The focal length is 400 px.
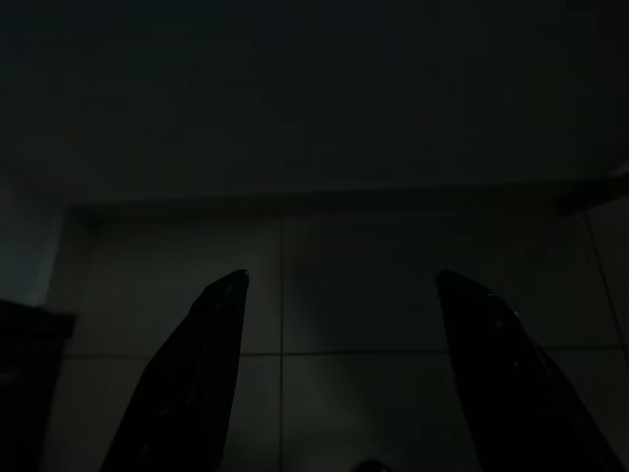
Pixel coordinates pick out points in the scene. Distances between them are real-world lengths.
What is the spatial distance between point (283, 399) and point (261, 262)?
25.2cm

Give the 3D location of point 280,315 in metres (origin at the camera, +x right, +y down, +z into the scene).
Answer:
(-0.062, 0.143, 0.709)

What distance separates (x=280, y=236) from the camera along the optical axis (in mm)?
775

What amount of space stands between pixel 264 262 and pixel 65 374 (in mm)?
406

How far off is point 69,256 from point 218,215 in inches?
11.09

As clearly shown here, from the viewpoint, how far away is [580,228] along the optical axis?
30.35 inches

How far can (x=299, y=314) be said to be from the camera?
708 millimetres

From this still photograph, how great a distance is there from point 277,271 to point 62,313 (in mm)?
392

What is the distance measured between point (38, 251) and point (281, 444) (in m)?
0.511

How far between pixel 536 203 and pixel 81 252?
0.906m

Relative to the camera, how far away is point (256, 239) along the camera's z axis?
775mm

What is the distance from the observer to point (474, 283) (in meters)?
0.096

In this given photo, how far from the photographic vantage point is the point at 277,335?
692 mm

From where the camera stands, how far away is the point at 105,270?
76.9cm

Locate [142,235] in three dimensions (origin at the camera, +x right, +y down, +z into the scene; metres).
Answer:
(-0.349, 0.000, 0.793)

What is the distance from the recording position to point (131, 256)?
778mm

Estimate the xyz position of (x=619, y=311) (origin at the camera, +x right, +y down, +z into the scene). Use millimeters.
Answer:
(548, 136, 696)

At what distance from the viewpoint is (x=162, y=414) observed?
6.2cm
